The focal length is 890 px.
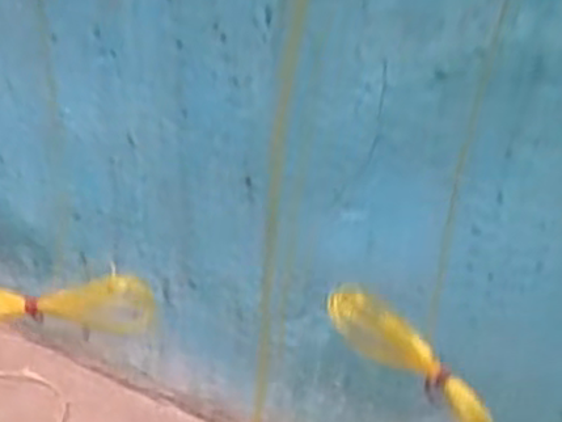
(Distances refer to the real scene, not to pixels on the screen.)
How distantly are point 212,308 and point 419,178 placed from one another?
0.29 meters

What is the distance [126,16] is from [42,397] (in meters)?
0.50

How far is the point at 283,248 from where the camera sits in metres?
0.81

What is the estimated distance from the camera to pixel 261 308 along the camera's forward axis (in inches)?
33.90

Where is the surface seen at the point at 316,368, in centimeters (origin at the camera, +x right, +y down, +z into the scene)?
(3.4, 15.5, 87.4)

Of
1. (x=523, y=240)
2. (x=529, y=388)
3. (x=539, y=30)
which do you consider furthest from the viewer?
(x=529, y=388)

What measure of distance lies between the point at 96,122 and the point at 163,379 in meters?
0.32

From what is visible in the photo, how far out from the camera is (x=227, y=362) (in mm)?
927

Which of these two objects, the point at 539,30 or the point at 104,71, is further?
the point at 104,71

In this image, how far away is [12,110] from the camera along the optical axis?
0.86 metres

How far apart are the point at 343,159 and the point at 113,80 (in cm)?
22.1

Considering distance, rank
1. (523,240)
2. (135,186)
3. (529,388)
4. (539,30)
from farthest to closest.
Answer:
(135,186) > (529,388) > (523,240) > (539,30)

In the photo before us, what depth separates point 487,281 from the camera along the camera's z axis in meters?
0.73

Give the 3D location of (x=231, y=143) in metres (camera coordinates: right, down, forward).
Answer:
(-0.043, -0.058, 0.770)

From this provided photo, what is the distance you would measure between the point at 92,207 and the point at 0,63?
0.540 feet

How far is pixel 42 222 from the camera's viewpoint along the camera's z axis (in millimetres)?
917

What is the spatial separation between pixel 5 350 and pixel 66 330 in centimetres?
9.5

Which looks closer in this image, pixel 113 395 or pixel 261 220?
pixel 261 220

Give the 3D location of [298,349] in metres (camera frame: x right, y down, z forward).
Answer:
(0.016, 0.135, 0.870)

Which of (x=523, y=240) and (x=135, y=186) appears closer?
(x=523, y=240)

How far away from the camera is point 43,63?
0.81 metres

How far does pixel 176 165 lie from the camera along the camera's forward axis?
32.24 inches

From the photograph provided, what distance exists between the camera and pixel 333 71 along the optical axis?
0.68 meters
